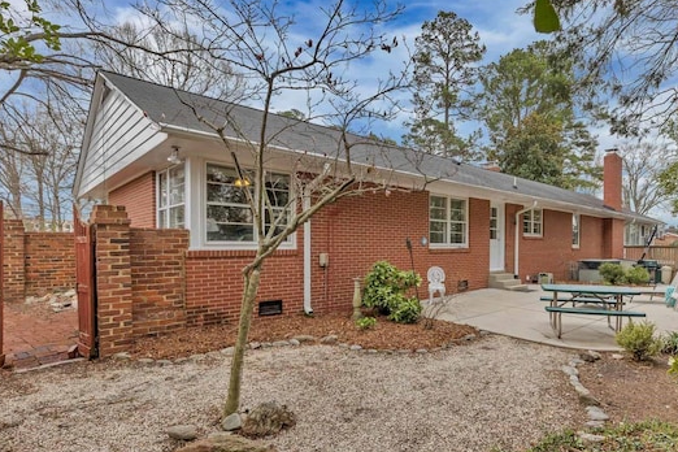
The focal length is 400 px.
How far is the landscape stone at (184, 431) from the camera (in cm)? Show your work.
Edge pixels: (165, 432), (199, 433)
Physical size ≈ 24.4 cm
Size in the image = √((199 - 165)² + (433 - 432)²) = 34 px
Depth = focal length × physical size / size in the image = 400 × 24.4 / 34 = 287.1 cm
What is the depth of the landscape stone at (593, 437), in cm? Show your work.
Edge pixels: (578, 434), (605, 439)
Physical size ≈ 19.9 cm
Size in the image = √((605 - 578)² + (439 - 434)²) = 27 px
Depth = focal length × physical size / size in the image = 400 × 19.9 / 27 = 294.8 cm
